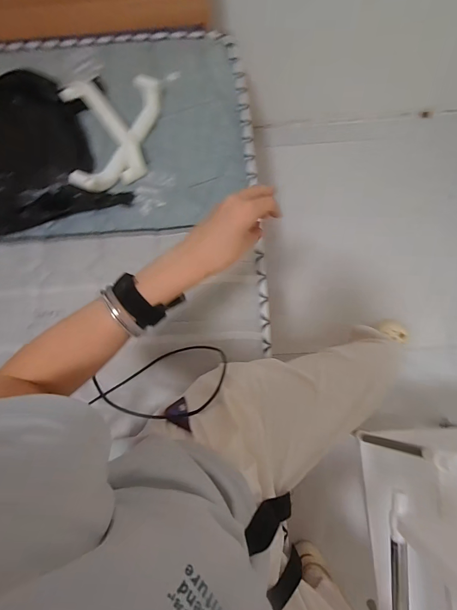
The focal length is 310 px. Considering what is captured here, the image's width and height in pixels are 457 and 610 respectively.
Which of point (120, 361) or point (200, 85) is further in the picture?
point (200, 85)

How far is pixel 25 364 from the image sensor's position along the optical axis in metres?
0.266

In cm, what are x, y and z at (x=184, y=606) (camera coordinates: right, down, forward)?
(-2.1, 14.2, 14.8)

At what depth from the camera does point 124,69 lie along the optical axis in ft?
2.432

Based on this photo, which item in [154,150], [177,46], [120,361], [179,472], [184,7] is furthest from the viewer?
[184,7]

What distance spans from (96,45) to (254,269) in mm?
725

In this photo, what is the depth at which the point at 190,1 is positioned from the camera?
1.213 metres

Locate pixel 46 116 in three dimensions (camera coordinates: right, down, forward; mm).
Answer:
(-434, -450, 749)

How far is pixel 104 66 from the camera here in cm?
75.2

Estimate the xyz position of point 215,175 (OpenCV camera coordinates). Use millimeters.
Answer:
(-29, -290, 706)

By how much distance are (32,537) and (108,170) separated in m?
0.692

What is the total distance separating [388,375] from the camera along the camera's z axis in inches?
22.64

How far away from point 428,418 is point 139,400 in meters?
0.816

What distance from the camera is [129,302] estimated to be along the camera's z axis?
0.998 feet

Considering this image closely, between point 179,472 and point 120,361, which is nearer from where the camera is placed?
point 179,472

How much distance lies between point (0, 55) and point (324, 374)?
3.537 feet

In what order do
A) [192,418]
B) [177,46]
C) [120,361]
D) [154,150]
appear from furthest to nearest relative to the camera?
[177,46], [154,150], [120,361], [192,418]

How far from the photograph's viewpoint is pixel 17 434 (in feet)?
0.574

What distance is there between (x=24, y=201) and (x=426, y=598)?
1.184 metres

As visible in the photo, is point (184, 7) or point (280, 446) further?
point (184, 7)

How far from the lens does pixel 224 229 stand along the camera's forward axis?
1.061ft

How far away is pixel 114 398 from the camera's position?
59.4 cm

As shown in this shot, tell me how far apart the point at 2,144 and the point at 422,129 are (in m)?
1.437
